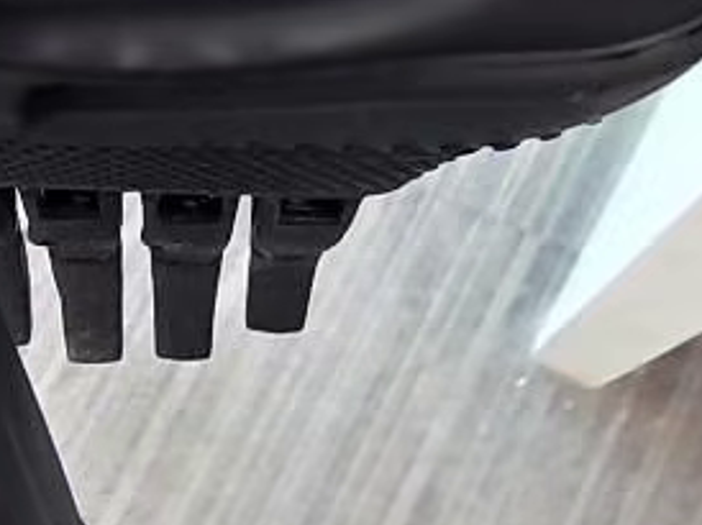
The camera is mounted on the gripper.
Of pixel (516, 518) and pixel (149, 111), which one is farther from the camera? pixel (516, 518)
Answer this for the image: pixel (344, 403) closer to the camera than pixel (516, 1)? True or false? false
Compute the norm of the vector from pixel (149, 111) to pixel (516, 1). 33 millimetres
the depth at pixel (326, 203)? 125 millimetres
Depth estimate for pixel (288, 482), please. 688 millimetres
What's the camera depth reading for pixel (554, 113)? 82 millimetres
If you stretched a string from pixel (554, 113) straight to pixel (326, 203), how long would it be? 49 millimetres
